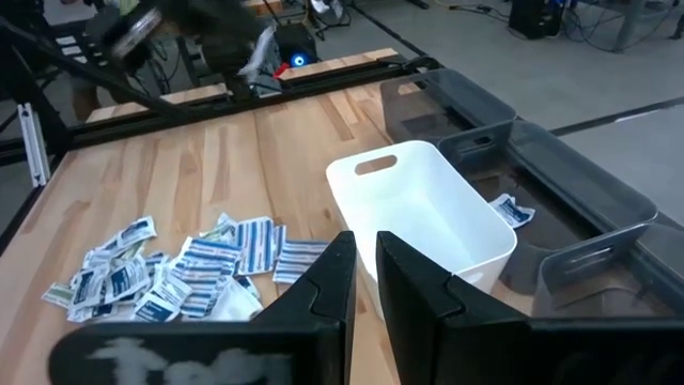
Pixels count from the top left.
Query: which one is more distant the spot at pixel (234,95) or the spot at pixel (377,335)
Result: The spot at pixel (234,95)
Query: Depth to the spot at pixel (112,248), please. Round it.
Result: 18 inches
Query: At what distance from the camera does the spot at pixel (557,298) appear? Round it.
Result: 13 inches
